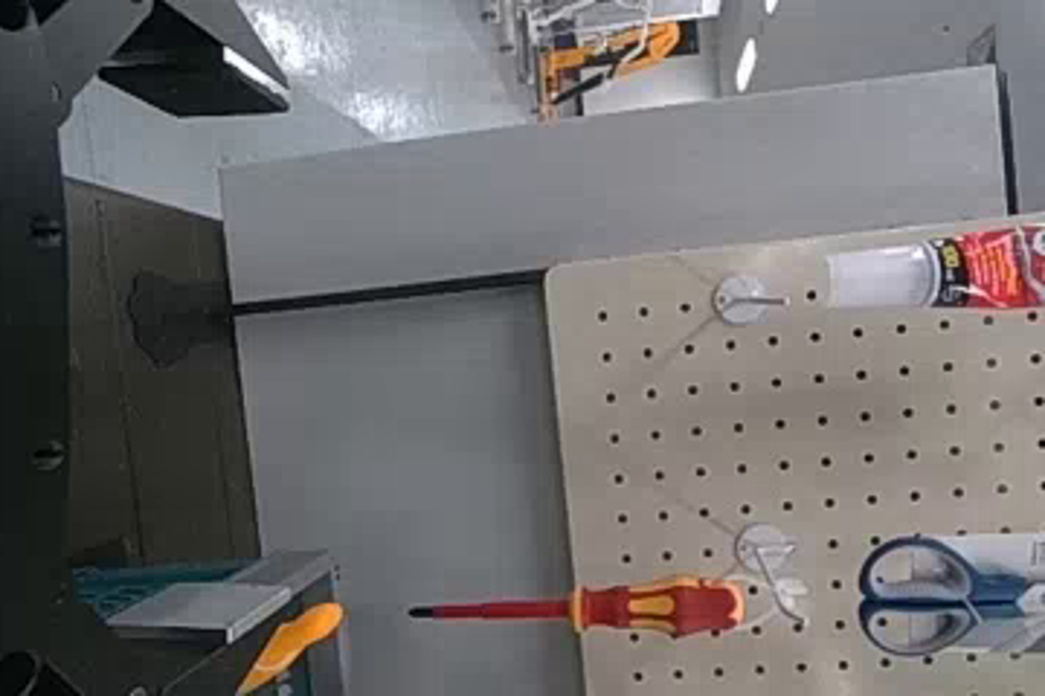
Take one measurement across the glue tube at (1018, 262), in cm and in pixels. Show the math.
Actual span ~ 4.1 cm
Opposite edges: (1018, 227), (1019, 305)
Span in pixels = sqrt((1019 - 1018)**2 + (305 - 227)**2) = 78 px
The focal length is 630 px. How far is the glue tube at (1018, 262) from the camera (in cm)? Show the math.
Distance = focal length * actual span / span in pixels = 630 * 4.1 / 78 = 33.1 cm
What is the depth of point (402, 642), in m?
0.497
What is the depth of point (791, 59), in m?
2.453
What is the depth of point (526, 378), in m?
0.477
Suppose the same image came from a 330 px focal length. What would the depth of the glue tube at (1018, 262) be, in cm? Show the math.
Distance = focal length * actual span / span in pixels = 330 * 4.1 / 78 = 17.3 cm
